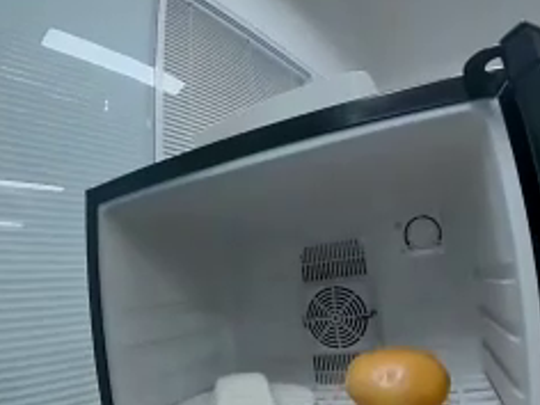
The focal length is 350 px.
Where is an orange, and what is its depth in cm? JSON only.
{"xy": [394, 383], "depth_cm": 27.6}
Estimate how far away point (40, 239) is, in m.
0.749
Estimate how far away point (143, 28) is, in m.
1.086
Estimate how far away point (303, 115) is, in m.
0.259
